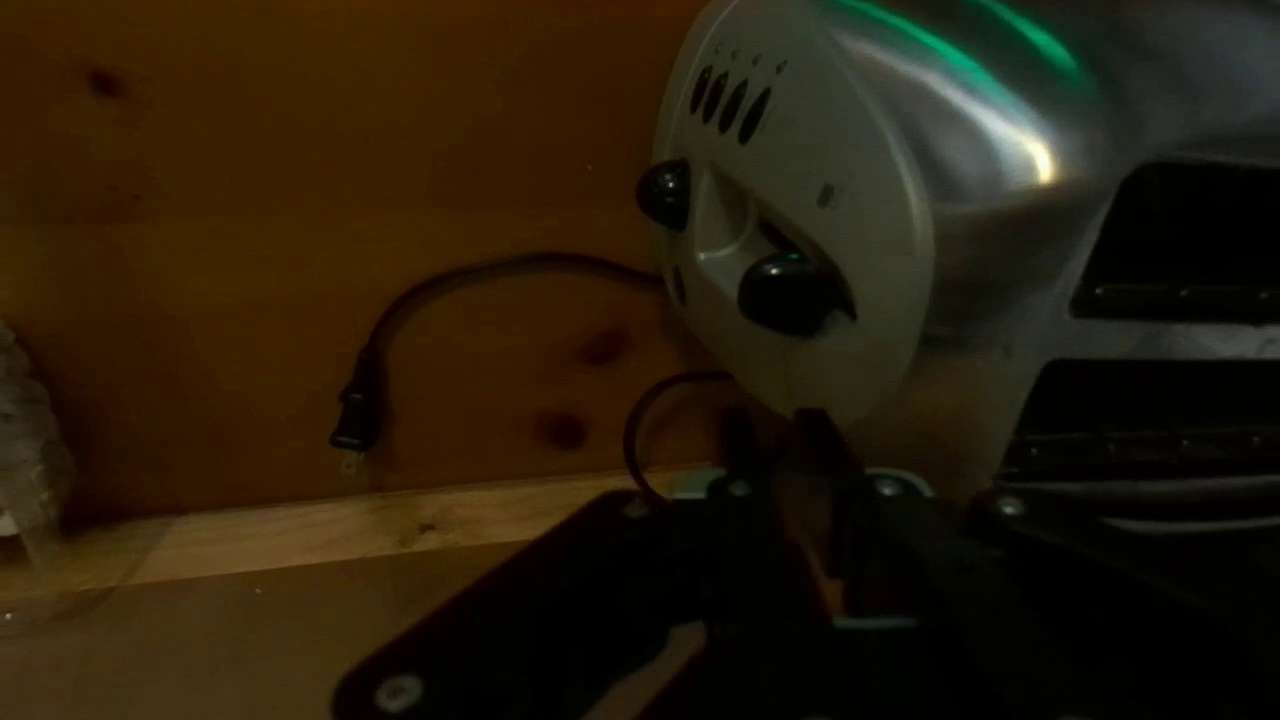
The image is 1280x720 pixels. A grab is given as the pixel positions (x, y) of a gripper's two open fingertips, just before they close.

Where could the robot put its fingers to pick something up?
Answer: [[311, 413], [404, 409]]

